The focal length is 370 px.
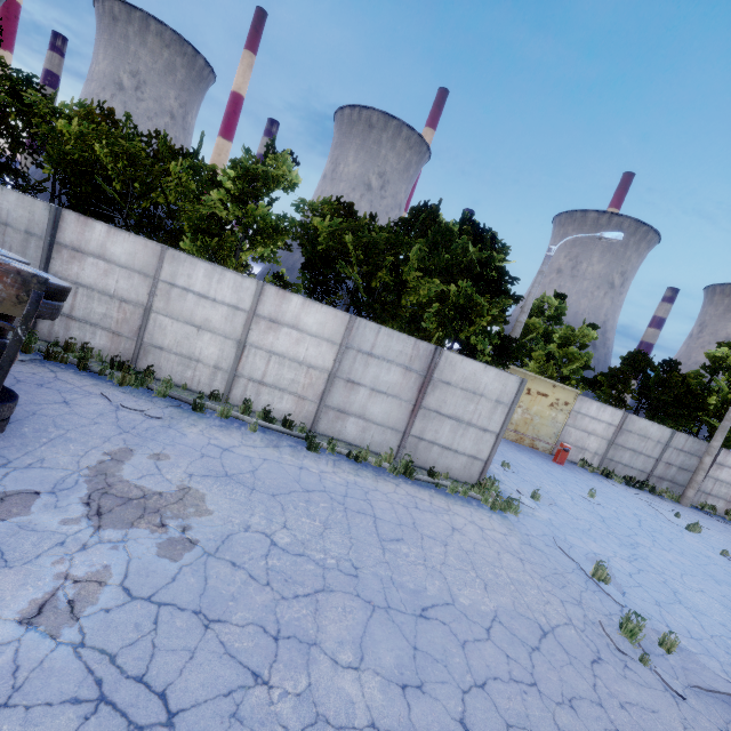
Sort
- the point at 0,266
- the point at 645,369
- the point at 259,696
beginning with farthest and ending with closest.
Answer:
the point at 645,369
the point at 0,266
the point at 259,696

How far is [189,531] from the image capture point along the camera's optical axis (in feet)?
18.1

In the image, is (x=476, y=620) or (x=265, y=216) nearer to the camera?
(x=476, y=620)

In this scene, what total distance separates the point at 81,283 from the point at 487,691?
12.7 m

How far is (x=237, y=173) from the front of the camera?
37.6 ft

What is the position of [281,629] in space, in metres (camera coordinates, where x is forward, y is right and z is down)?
(4.52, -1.04, 3.27)

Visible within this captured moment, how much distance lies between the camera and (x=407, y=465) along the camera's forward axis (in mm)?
10406

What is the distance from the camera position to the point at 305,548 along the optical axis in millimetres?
6074

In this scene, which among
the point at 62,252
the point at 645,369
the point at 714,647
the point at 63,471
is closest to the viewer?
the point at 63,471

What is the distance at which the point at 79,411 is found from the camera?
761cm

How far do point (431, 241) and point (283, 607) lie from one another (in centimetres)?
1377

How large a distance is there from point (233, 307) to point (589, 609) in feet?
36.0

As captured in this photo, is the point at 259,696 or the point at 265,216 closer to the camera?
the point at 259,696

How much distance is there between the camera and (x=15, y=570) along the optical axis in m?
4.06

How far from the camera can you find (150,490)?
6.08 meters

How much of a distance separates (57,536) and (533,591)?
26.5 feet

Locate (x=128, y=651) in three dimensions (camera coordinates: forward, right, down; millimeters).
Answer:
(3695, -2396, 2893)

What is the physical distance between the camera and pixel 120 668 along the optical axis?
3.53 metres

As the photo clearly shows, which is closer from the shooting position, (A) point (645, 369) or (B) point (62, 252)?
(B) point (62, 252)

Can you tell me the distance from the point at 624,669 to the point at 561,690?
1.78 metres

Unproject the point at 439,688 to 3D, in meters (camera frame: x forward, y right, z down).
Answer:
(4.53, 0.91, 4.00)

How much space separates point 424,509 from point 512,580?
91.3 inches

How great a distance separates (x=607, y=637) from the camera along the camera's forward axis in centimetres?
667
